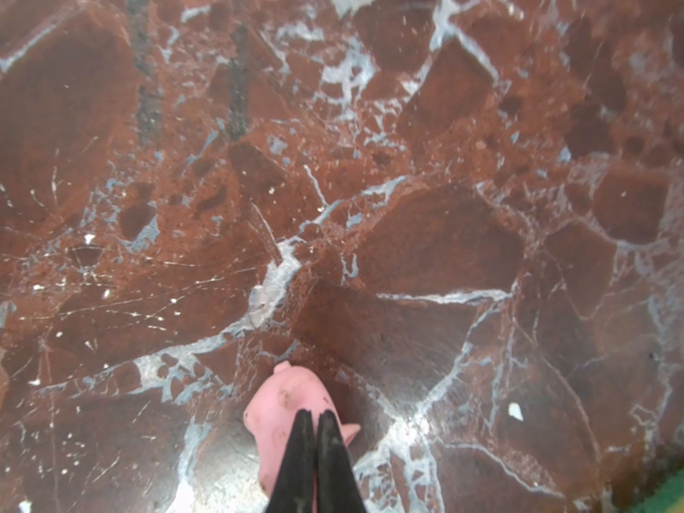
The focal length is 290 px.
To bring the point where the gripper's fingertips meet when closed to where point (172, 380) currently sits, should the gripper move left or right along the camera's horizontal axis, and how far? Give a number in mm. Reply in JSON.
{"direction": "left", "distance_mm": 62}

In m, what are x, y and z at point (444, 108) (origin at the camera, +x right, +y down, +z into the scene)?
(0.047, -0.064, 0.141)

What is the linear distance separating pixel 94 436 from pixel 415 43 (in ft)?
0.719

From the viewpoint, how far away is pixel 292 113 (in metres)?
0.133

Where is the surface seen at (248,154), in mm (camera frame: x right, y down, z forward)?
(-43, -44, 129)

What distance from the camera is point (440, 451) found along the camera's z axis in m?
0.126

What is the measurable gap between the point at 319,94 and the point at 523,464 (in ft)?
0.575

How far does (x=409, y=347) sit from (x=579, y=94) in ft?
0.446

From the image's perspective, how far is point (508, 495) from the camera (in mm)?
128

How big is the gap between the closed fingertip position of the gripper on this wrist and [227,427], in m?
0.048

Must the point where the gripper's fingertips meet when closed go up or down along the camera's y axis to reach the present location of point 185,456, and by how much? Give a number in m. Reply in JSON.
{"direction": "down", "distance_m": 0.028}

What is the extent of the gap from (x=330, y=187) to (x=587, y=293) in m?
0.122

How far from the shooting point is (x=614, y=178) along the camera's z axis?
14.6cm

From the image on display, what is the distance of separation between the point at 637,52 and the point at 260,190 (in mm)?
188

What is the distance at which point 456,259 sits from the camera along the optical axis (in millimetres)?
135

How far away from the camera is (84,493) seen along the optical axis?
109 millimetres

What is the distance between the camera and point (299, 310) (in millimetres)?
125

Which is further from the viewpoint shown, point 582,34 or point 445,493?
point 582,34

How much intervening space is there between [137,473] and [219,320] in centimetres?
6.8

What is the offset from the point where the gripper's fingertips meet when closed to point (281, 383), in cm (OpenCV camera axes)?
(-1.3, -0.4, 1.9)

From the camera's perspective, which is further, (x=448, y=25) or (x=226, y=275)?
(x=448, y=25)

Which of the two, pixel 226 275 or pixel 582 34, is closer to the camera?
pixel 226 275

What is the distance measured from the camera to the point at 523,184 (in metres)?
0.141

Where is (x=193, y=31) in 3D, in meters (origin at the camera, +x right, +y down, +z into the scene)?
(-0.071, -0.101, 0.131)

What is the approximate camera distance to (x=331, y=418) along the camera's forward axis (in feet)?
0.288
